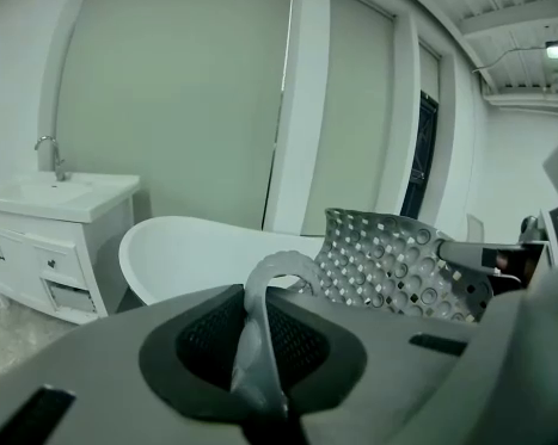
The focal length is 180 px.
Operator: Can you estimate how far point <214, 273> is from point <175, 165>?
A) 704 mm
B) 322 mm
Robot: A
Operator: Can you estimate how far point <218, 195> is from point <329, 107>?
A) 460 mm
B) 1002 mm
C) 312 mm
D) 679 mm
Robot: B
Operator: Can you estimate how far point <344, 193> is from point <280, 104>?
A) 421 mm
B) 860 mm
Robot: B
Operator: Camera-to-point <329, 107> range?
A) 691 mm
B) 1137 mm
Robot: B
